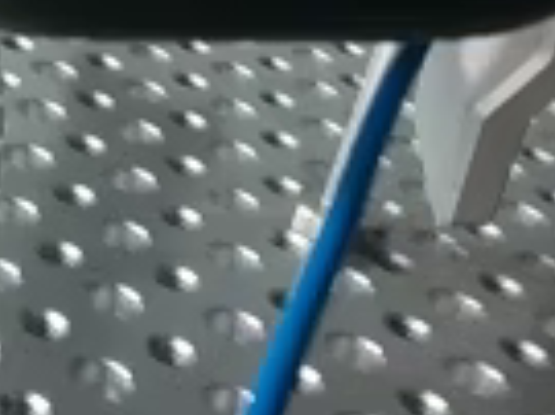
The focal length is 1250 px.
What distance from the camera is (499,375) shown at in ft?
0.694

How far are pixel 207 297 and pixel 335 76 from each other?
0.352 ft

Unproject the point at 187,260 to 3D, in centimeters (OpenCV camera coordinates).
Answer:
(-1.5, 0.9, 21.5)

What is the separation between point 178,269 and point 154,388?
0.033 m

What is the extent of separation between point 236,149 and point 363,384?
0.073 metres

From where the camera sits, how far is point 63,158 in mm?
234

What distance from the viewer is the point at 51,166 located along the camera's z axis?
0.754ft

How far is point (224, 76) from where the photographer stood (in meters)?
0.287

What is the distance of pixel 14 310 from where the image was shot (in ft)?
0.623

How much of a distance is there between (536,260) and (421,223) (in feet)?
0.075

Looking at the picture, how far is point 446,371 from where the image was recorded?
0.683 ft

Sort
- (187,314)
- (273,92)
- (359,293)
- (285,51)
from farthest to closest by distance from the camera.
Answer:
(285,51)
(273,92)
(359,293)
(187,314)

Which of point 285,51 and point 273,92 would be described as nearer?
point 273,92

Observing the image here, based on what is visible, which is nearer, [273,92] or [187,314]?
[187,314]

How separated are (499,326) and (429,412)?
0.029 metres

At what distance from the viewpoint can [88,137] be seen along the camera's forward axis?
0.799 ft

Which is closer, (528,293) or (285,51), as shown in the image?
(528,293)

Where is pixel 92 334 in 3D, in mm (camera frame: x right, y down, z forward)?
(-28, 20, 190)

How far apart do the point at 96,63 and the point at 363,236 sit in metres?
0.078

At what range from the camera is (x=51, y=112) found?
0.821 feet

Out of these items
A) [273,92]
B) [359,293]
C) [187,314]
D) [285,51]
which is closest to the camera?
[187,314]

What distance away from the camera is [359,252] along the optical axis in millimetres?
233

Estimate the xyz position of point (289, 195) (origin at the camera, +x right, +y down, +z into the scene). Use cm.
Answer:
(0.2, -0.2, 24.5)
